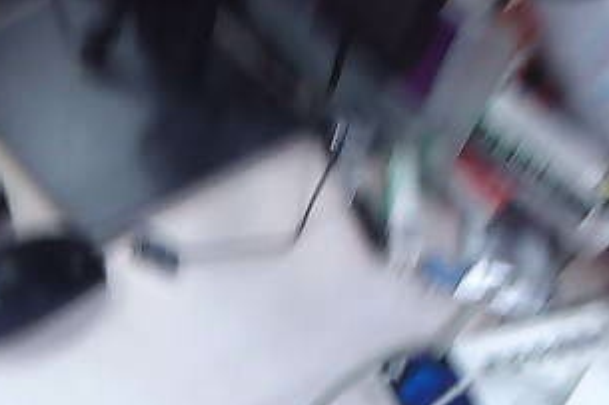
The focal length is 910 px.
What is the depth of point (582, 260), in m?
0.678
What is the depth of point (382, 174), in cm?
69.6
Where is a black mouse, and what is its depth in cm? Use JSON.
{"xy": [30, 278], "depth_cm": 59.5}
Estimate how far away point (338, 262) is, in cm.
66.6
